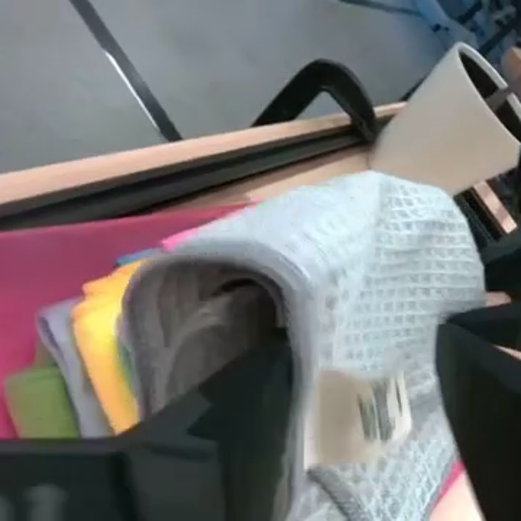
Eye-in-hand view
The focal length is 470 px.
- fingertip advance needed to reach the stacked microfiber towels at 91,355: 71 millimetres.
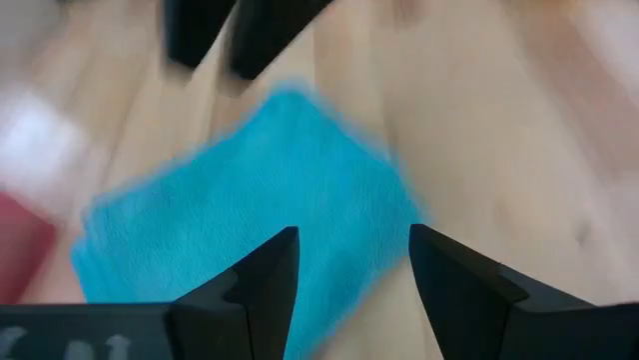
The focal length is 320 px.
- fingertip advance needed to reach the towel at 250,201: 75 millimetres.
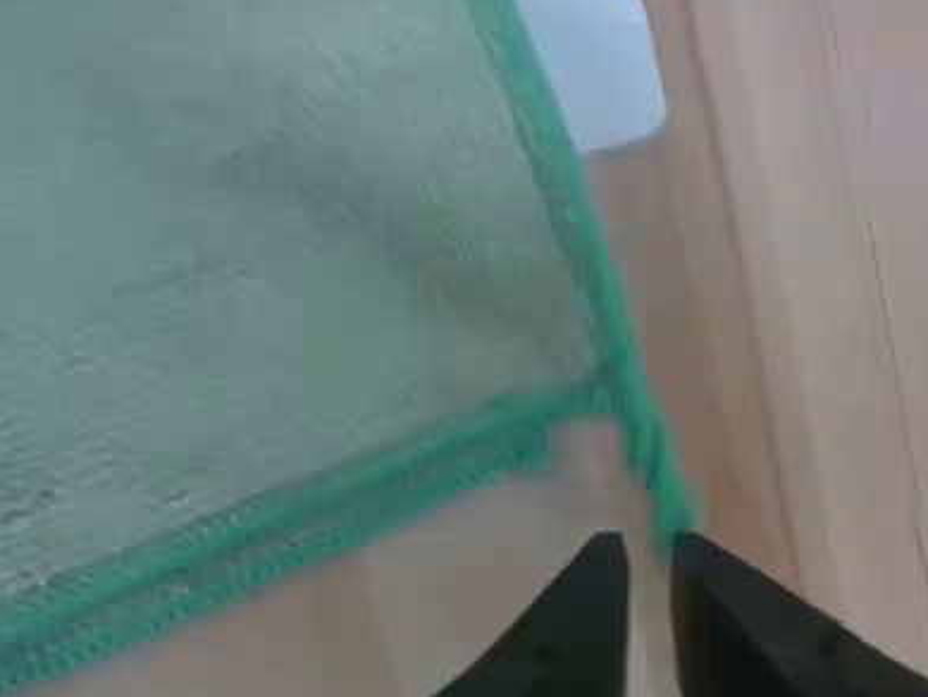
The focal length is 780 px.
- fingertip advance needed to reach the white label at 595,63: 53 millimetres.
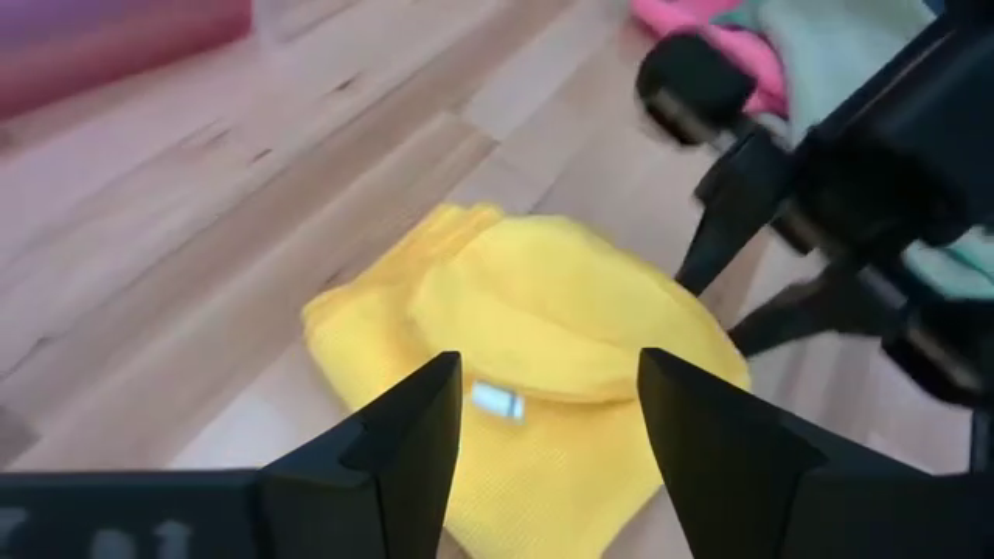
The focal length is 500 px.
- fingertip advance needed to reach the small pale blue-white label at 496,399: 78 millimetres.
